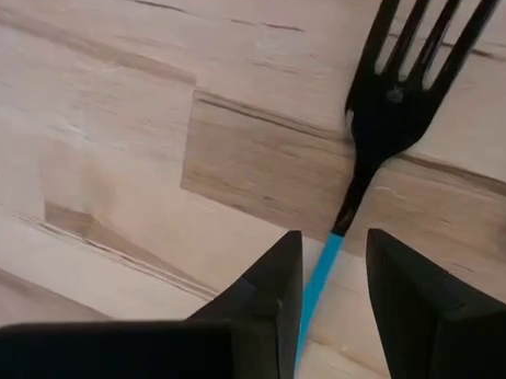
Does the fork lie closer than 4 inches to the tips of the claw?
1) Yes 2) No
1
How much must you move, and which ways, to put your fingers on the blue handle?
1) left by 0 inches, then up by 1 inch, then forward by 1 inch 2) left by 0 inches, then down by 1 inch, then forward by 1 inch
2
